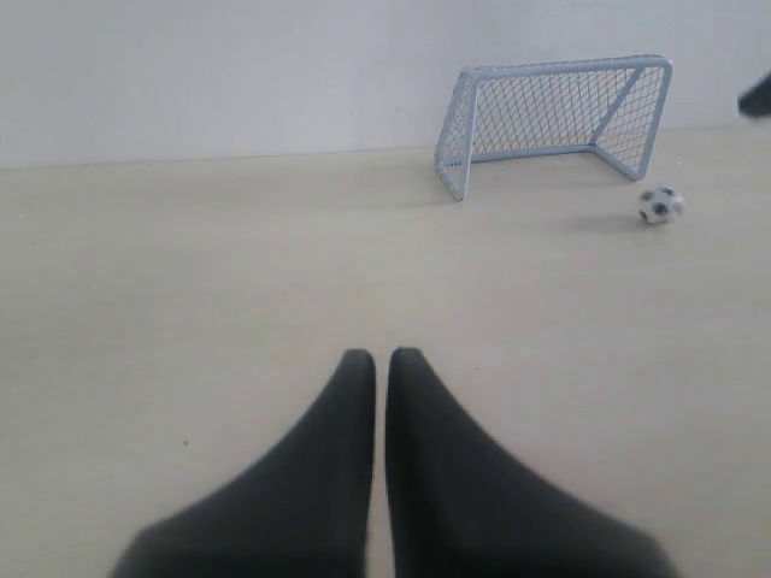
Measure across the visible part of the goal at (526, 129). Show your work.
Real span ≈ 22.9 cm
Edges: (439, 135), (660, 120)
Span in pixels = √((660 - 439)² + (135 - 120)²) = 222 px
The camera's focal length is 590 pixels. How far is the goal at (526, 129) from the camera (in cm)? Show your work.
Depth = focal length · real span / span in pixels = 590 · 22.9 / 222 = 60.9 cm
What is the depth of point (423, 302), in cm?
45.3
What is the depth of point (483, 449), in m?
0.082
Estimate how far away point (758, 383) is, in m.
0.375
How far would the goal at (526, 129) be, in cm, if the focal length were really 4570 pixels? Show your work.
Depth = focal length · real span / span in pixels = 4570 · 22.9 / 222 = 471.4 cm
